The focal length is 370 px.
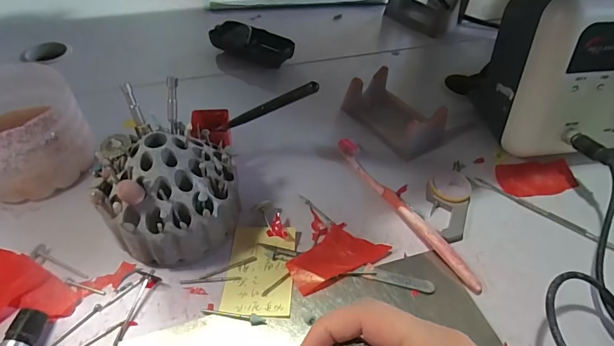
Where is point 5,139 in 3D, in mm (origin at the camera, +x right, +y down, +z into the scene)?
(-218, -24, 267)

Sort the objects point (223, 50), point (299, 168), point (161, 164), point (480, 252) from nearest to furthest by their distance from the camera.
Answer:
point (161, 164) < point (480, 252) < point (299, 168) < point (223, 50)

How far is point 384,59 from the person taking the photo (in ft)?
1.701

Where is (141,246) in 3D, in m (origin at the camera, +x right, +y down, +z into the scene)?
(-0.118, 0.053, 0.263)

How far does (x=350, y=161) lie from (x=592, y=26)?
0.230 meters

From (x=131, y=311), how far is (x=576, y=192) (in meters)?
0.411

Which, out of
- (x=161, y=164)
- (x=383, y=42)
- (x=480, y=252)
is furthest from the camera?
(x=383, y=42)

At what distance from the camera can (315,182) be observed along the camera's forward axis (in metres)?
0.355

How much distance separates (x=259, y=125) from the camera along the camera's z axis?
400 mm

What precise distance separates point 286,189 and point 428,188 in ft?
0.445

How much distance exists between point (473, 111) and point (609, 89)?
0.127 m

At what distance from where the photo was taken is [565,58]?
31.8 centimetres

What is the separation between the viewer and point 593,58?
0.321 metres

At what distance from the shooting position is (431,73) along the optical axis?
0.506 metres

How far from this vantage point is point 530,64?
33.6 cm

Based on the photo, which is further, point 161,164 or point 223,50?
point 223,50

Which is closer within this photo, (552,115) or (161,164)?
(161,164)

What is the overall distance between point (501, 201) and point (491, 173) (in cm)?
3.4

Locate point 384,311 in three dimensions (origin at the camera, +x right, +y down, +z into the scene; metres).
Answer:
(0.037, 0.067, 0.179)

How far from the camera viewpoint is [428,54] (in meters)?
0.539

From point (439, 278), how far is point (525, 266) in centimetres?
7.8

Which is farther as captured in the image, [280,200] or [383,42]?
[383,42]

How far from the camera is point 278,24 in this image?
1.868 ft
